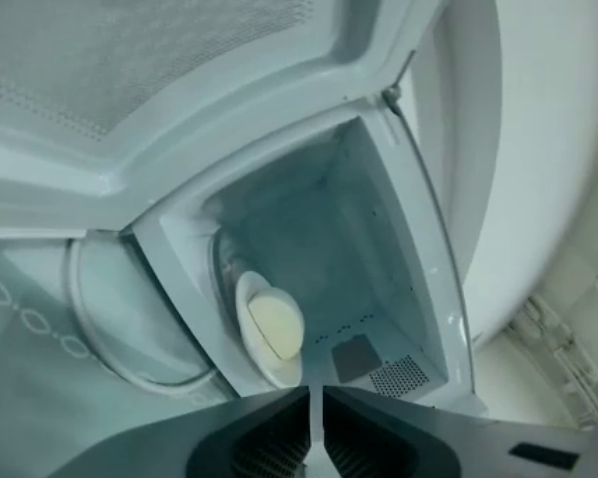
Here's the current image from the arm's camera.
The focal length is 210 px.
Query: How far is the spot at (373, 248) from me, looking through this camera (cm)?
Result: 34.1 cm
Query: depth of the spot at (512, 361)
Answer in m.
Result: 1.752 m
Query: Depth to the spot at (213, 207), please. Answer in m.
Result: 0.237 m
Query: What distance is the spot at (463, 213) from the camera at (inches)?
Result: 26.5 in
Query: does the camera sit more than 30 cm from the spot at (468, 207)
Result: Yes
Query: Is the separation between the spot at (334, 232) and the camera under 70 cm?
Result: Yes
